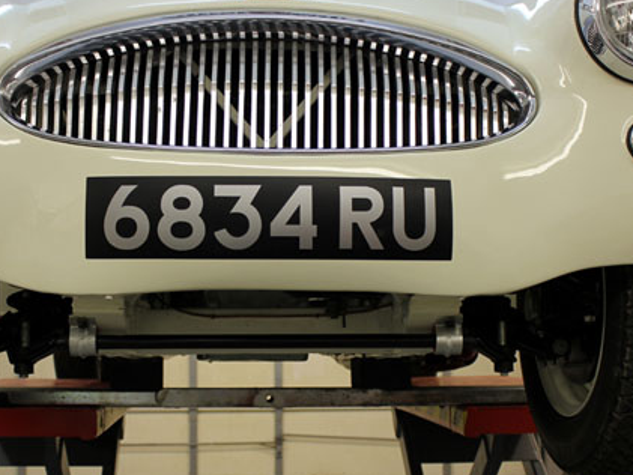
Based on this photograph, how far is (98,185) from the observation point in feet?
3.59

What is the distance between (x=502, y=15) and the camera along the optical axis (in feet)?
4.30

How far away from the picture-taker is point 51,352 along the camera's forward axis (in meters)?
1.48

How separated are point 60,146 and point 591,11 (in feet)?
2.55

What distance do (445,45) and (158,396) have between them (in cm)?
93

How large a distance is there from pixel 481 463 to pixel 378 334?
3.78 feet

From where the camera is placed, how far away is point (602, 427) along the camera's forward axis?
1355 millimetres

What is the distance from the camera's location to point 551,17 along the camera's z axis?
125 centimetres

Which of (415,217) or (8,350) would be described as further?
(8,350)

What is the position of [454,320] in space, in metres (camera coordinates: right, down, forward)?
(0.23, 0.14, 1.40)

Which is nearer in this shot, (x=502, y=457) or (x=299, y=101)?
(x=299, y=101)

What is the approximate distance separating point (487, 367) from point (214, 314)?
20.4ft

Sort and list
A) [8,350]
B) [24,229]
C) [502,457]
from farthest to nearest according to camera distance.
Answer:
[502,457] → [8,350] → [24,229]

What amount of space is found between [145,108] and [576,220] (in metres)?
0.63

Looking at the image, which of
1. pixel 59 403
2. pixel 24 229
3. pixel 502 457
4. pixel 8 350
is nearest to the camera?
pixel 24 229

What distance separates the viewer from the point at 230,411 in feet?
23.8

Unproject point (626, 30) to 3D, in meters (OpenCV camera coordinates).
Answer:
(0.44, -0.29, 1.20)

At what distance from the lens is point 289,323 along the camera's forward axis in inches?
58.8

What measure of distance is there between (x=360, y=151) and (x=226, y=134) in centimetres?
20

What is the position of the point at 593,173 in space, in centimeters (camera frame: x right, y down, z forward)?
(38, -9, 116)

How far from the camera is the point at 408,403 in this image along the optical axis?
5.84ft

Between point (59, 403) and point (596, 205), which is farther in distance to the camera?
point (59, 403)

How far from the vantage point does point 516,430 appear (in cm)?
218
